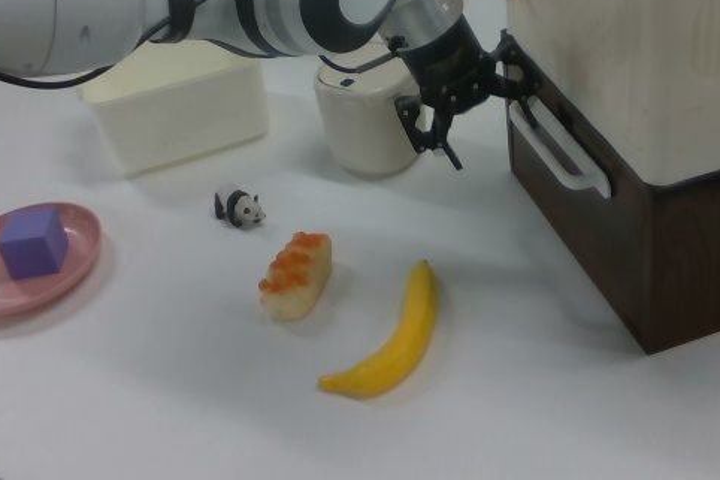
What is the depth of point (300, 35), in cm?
75.1
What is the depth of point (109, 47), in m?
0.606
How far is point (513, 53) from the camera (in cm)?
89.9
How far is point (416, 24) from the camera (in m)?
0.832
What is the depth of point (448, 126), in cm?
92.7
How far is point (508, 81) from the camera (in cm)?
94.0
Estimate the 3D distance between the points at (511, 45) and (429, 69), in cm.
9.2
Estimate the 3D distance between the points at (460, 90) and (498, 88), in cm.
3.8
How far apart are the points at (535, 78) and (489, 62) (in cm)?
5.4
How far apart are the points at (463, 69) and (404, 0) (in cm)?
9.9
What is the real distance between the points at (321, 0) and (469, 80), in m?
0.230
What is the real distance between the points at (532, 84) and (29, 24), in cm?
51.9
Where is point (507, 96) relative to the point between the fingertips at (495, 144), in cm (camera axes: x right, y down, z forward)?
0.7, -5.0, -4.7
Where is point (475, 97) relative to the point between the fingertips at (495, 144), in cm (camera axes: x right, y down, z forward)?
-2.5, -4.8, -4.7
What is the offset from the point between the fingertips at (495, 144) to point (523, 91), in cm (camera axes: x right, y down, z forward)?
2.4, -5.5, -4.1
